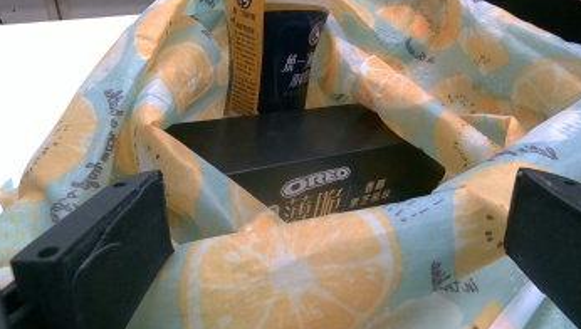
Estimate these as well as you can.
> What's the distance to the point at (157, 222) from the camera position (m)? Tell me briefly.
The camera sees the point at (157, 222) at a depth of 0.084m.
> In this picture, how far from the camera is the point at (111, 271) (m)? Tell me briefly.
In this image, the depth of the point at (111, 271) is roughly 0.068m.
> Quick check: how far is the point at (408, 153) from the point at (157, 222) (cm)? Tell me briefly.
As the crow flies, the point at (408, 153) to the point at (157, 222) is 16.0cm.
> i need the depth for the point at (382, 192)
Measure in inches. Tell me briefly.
From the lens, the point at (382, 192) is about 8.6in away.
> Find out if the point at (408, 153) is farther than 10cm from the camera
Yes
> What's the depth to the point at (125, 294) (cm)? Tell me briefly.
The point at (125, 294) is at a depth of 7.2cm.
